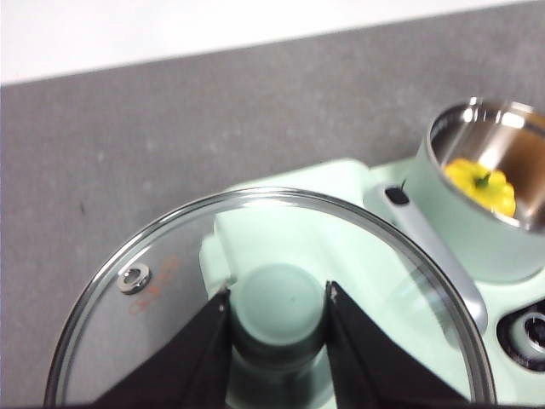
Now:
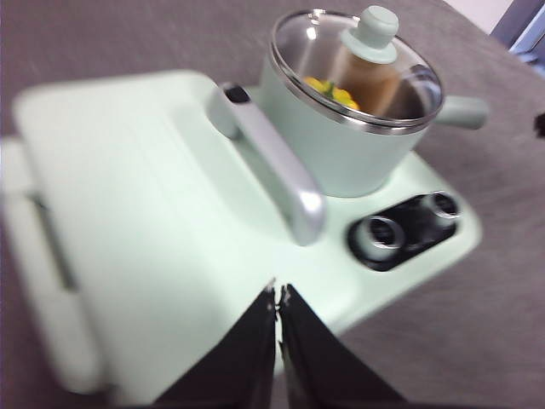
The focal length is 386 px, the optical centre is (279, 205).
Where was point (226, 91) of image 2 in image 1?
[387, 190]
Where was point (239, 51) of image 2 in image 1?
[380, 113]
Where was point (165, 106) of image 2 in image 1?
hidden
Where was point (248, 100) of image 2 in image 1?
[408, 201]
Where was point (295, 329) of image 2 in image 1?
on the gripper
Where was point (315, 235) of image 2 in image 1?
hidden
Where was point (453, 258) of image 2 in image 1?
out of view
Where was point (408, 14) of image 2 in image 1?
out of view
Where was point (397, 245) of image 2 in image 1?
out of view
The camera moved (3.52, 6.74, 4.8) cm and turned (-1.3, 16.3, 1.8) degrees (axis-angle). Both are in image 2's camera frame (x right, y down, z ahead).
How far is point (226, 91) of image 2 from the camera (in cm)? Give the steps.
Match in image 1: (387, 190)
Lens distortion: small
Corrected for the turn = (387, 190) rotated by (1.3, -16.3, -1.8) degrees = (274, 180)
Disparity in y = 180 - 91 = 89 px
Pixels from centre = 180 - 205 = -25 px
Depth = (focal length * move down - pixels from centre * move ahead) / disparity = (386 * 6.74 - (-25) * 4.8) / 89 = (2601.64 - (-120)) / 89 = 2721.64 / 89 = 30.6 cm
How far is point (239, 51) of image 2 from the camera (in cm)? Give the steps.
Match in image 1: (380, 113)
Lens distortion: small
Corrected for the turn = (380, 113) rotated by (1.3, -16.3, -1.8) degrees = (265, 105)
Disparity in y = 105 - 51 = 54 px
Pixels from centre = 105 - 205 = -100 px
Depth = (focal length * move down - pixels from centre * move ahead) / disparity = (386 * 6.74 - (-100) * 4.8) / 54 = (2601.64 - (-480)) / 54 = 3081.64 / 54 = 57.1 cm
